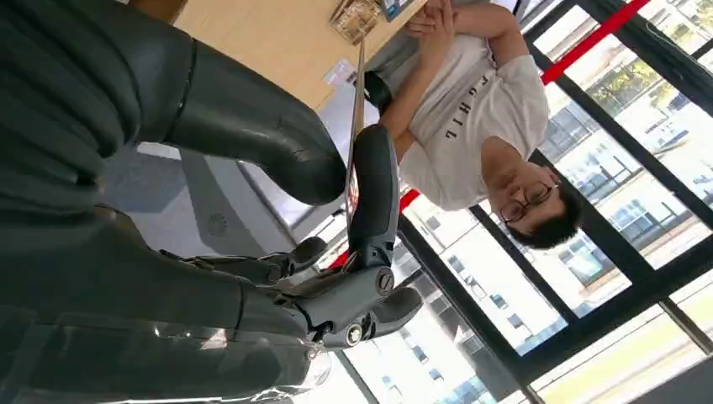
**what depth is the point at <641, 223> at
I need it in feet. Roughly is fine.**
9

**Need depth of the point at <147, 167> from the camera. I need it in feet. Roughly is fine.**
5

**Camera distance of the point at <606, 293> in feet? Roughly is fine.**
10

**What's the z-distance of the point at <631, 170> from the camera in feet? Roughly is fine.**
9

**please estimate depth for the point at <656, 156>
I need it in feet. Roughly is fine.**
9

